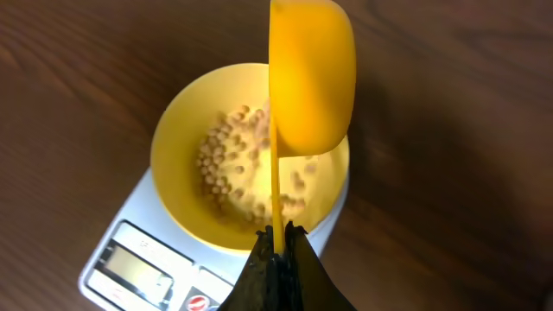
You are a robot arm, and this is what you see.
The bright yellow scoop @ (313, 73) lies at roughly 4 in from the camera.
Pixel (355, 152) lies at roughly 10 in from the camera.
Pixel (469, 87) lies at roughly 11 in from the camera.
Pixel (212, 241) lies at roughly 6 in from the camera.
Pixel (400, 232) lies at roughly 9 in from the camera.
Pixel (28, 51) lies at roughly 12 in from the camera.
